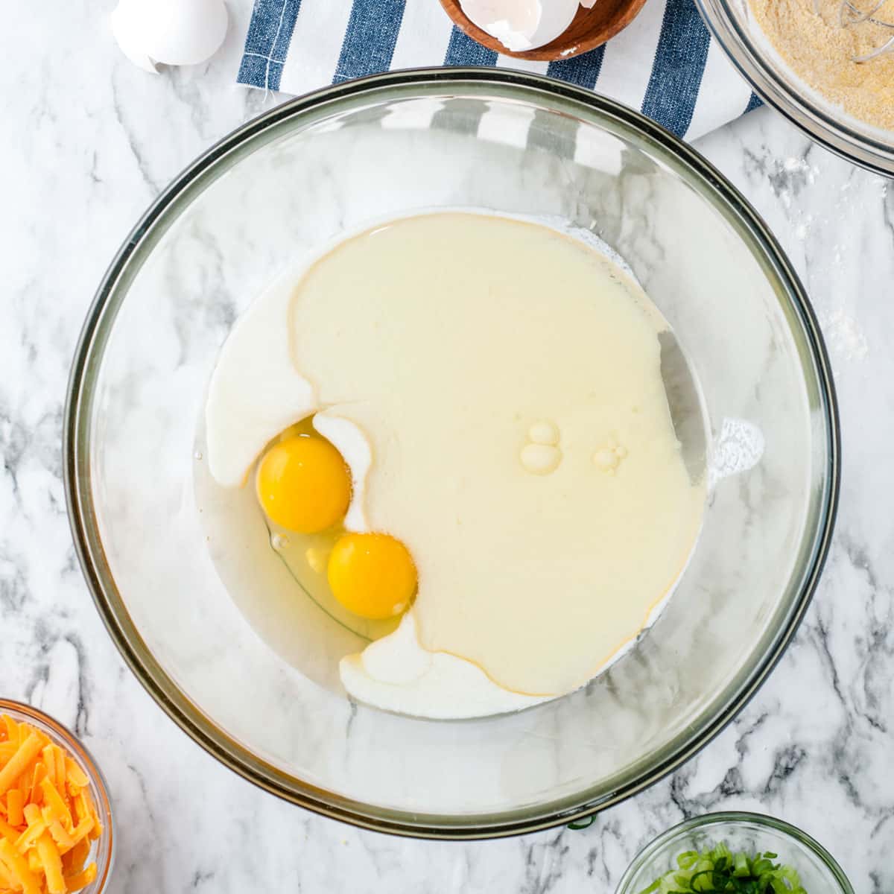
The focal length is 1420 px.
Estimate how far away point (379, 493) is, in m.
0.489
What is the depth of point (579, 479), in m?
0.486
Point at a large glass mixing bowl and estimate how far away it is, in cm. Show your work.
Position in the image: (398, 177)
Opposite edges: (108, 273), (800, 617)
Apparent span = √((800 − 108)² + (617 − 273)²) = 773 px
Actual span ≈ 26.0 cm
Distance from the camera = focal length × actual span ÷ apparent span = 1420 × 26.0 ÷ 773 = 47.8 cm
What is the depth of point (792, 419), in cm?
46.7
